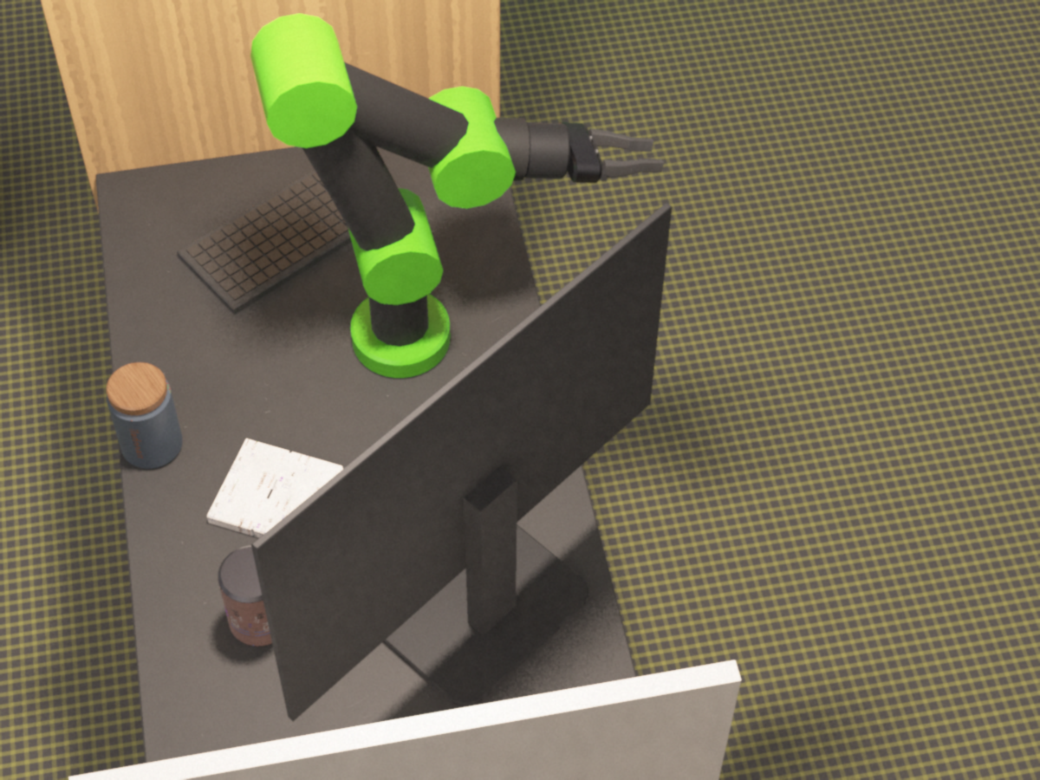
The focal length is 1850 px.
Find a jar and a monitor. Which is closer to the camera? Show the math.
Jar: pixel (144, 415), depth ≈ 219.5 cm
Monitor: pixel (467, 498), depth ≈ 193.0 cm
Compare the depths: 193.0 < 219.5
Closer: monitor
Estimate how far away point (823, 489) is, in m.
3.15
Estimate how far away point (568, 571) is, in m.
2.19
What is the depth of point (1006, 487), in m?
3.16
